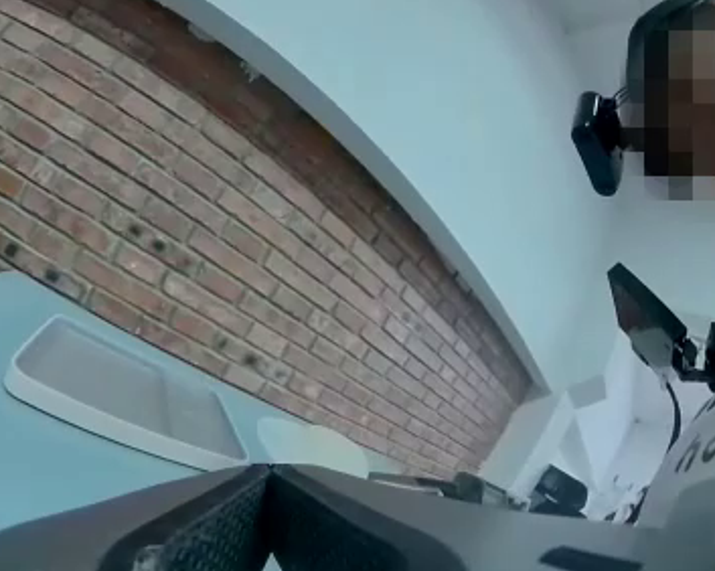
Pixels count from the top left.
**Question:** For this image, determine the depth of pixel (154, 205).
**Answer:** 56.1 centimeters.

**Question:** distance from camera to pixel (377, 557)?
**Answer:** 5.8 centimeters.

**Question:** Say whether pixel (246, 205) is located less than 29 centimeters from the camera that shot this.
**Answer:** No.

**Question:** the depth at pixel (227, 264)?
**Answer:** 67.5 centimeters.

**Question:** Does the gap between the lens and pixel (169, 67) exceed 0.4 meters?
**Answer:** Yes.

